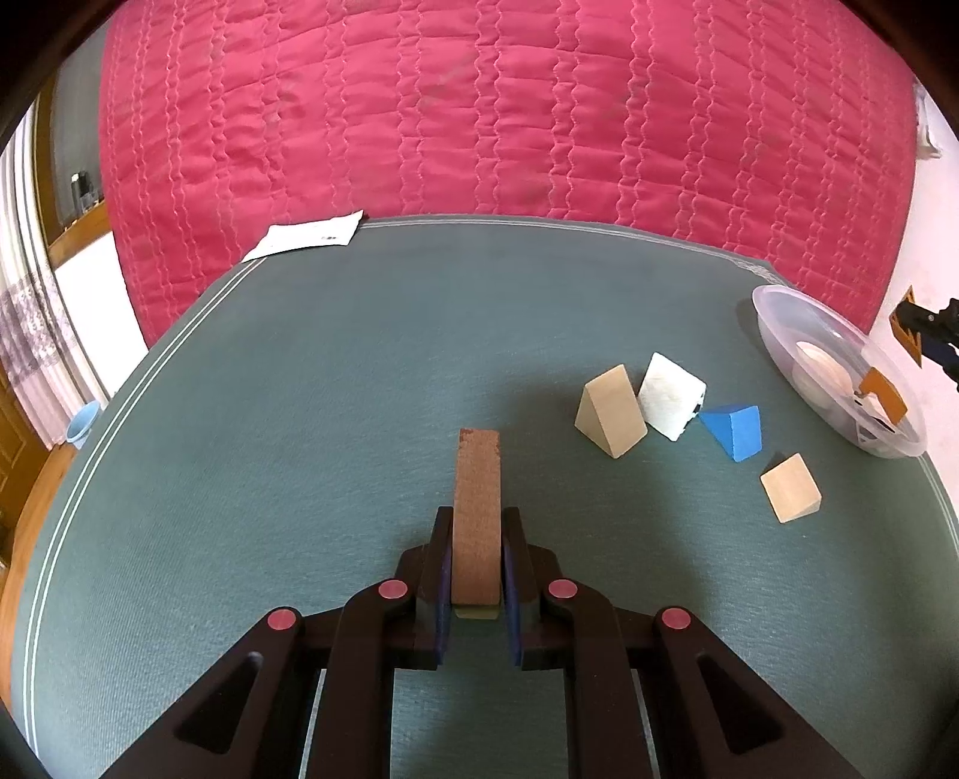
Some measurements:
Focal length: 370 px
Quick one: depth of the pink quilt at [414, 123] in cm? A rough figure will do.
35
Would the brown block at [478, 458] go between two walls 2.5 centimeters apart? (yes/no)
yes
